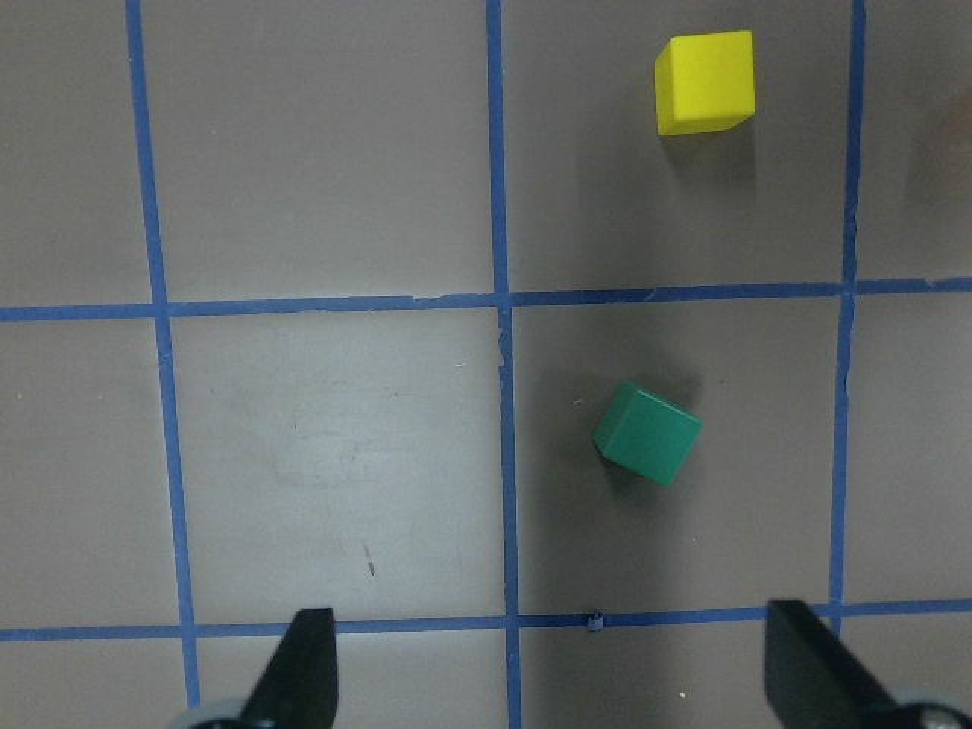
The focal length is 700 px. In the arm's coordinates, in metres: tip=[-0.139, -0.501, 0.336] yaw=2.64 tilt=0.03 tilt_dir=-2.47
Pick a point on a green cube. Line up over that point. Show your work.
Green cube: at (643, 433)
Going straight down, the gripper lands at: (505, 408)
Gap right in the picture ~ 0.086 m
Gap up in the picture ~ -0.012 m
Picture right, in the arm's axes = (cos(yaw), sin(yaw)) = (cos(2.64), sin(2.64)) = (-0.877, 0.481)
Picture up, in the arm's axes = (-sin(yaw), cos(yaw)) = (-0.481, -0.877)
Move = gap right * picture right + gap up * picture up = 0.086 * (-0.877, 0.481) + (-0.012) * (-0.481, -0.877) = (-0.070, 0.052) m
Goal = tip + move = (-0.139, -0.501) + (-0.070, 0.052) = (-0.209, -0.449) m
Length of the move = sqrt((-0.070)**2 + 0.052**2) = 0.087 m
Already lined up (within 0.02 m)? 0.087 >= 0.02, so no
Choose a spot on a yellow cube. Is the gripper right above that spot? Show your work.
Yellow cube: at (703, 72)
Going straight down, the gripper lands at: (505, 408)
Gap right in the picture ~ 0.123 m
Gap up in the picture ~ 0.210 m
Picture right, in the arm's axes = (cos(yaw), sin(yaw)) = (cos(2.64), sin(2.64)) = (-0.877, 0.481)
Picture up, in the arm's axes = (-sin(yaw), cos(yaw)) = (-0.481, -0.877)
Move = gap right * picture right + gap up * picture up = 0.123 * (-0.877, 0.481) + 0.210 * (-0.481, -0.877) = (-0.209, -0.125) m
Goal = tip + move = (-0.139, -0.501) + (-0.209, -0.125) = (-0.348, -0.626) m
Length of the move = sqrt((-0.209)**2 + (-0.125)**2) = 0.244 m
Lined up (within 0.02 m)? 0.244 >= 0.02, so no
